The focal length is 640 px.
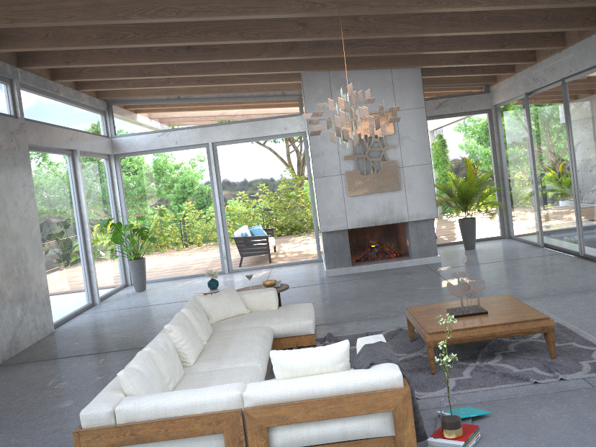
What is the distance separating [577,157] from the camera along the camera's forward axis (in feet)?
30.9

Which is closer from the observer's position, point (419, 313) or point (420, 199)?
point (419, 313)

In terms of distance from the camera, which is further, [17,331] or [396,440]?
[17,331]

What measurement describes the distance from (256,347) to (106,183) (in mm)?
8135

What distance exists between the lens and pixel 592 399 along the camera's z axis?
4.24m

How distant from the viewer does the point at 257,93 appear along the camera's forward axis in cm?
1295

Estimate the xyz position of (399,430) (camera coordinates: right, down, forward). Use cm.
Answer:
(59, 120, 374)

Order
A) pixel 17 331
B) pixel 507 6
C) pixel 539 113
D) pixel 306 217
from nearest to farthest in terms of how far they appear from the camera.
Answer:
pixel 507 6 → pixel 17 331 → pixel 539 113 → pixel 306 217

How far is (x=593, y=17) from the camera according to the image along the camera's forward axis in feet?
25.5

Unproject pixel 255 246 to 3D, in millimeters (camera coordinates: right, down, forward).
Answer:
(-859, 470, 13152)

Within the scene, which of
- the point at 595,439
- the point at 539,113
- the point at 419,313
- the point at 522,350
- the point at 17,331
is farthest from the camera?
the point at 539,113

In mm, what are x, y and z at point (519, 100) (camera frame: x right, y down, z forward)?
(4017, -2233, 11372)

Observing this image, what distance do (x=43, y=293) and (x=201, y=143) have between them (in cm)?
496

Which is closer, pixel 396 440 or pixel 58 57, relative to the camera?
pixel 396 440

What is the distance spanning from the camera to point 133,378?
4038 millimetres

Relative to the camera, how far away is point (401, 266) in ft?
36.0

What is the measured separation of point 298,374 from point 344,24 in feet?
17.0

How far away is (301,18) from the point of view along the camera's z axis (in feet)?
25.6

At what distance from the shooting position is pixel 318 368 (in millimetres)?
3919

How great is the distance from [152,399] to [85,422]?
401 millimetres

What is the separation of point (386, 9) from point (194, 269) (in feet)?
25.9

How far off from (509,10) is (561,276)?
11.6ft

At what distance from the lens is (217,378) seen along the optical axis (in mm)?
4786
